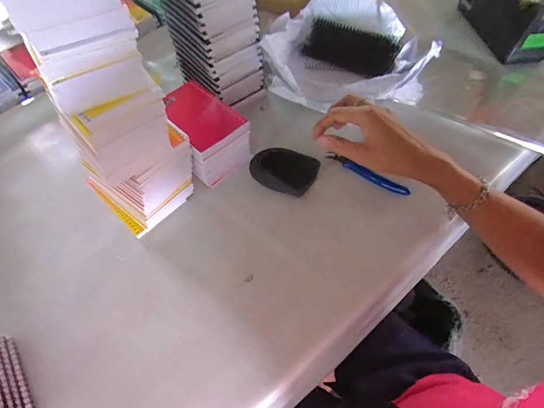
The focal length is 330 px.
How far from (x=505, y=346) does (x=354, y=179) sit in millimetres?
944

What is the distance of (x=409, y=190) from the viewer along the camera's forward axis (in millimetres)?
434

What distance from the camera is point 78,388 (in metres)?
0.340

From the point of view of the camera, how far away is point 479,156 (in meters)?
0.477

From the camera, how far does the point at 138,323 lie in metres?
0.375

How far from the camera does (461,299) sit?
1.091m

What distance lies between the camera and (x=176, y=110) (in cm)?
47.2

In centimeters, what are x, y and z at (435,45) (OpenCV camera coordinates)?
(23.9, -23.1, 48.4)

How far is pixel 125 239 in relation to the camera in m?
0.431

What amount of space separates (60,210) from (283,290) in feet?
1.102

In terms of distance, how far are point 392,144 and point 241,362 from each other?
0.278m

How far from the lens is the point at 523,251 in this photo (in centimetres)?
34.7

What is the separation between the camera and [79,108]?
0.994 feet

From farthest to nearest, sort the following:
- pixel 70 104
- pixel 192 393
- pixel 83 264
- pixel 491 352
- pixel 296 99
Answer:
pixel 491 352 → pixel 296 99 → pixel 83 264 → pixel 192 393 → pixel 70 104

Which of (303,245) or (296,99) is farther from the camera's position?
(296,99)

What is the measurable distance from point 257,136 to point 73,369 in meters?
0.399

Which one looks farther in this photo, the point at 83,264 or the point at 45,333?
the point at 83,264

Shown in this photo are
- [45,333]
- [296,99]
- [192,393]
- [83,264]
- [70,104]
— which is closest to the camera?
[70,104]

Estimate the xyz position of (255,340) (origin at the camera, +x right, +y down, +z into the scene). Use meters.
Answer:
(-0.017, 0.146, 0.355)

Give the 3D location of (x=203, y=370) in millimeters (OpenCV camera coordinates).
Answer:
(-70, 172, 341)

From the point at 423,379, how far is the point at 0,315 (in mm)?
524

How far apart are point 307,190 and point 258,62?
9.05 inches

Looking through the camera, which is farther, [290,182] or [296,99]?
[296,99]
